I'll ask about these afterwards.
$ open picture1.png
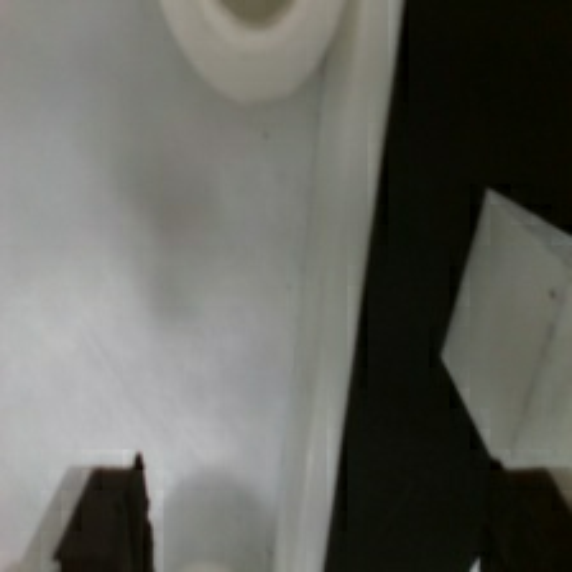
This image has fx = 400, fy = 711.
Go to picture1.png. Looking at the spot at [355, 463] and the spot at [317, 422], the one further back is the spot at [355, 463].
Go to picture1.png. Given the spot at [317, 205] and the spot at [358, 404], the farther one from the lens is the spot at [358, 404].
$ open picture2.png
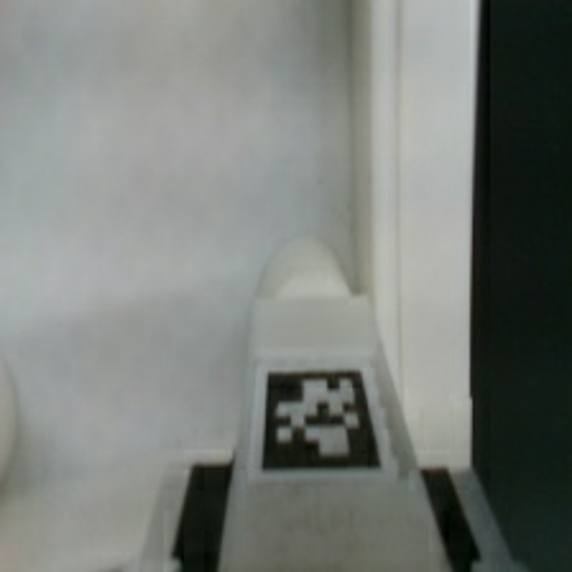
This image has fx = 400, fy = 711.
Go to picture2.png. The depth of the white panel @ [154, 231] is 134 mm.
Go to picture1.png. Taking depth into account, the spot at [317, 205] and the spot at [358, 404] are 41 mm apart.
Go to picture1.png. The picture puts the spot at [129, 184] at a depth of 97 mm.
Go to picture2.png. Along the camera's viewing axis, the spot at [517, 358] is 154 mm out.
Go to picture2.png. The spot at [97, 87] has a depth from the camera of 126 mm.
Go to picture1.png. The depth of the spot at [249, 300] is 107 mm.
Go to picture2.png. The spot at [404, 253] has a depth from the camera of 114 mm.
